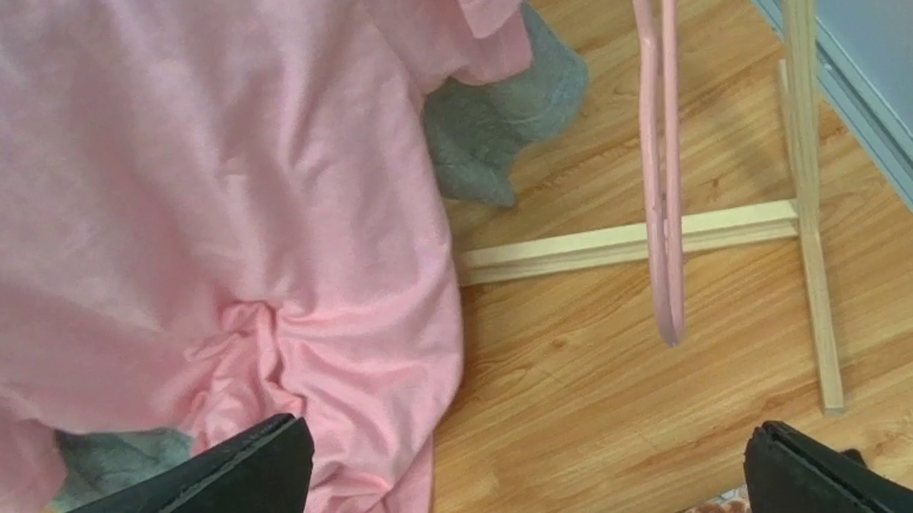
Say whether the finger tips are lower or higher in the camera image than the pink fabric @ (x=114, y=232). lower
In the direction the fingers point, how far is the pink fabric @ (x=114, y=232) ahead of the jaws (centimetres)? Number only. 23.7
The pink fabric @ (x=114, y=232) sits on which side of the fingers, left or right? left
